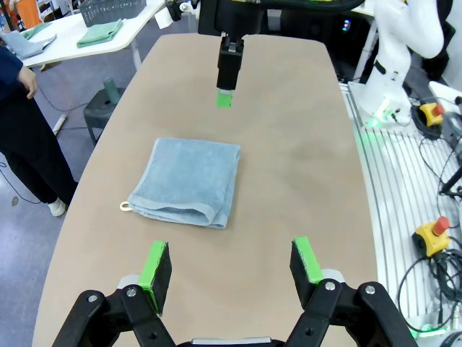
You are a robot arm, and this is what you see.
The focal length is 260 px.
If the green cloth located at (99, 32) were knocked straight sideways toward the farther of the photo's left and right edges, which edge would it head for, right or left?
Answer: right
Measured horizontally, which side edge of the photo is a longer distance from the basket located at (97, 11): right or left?
Answer: right
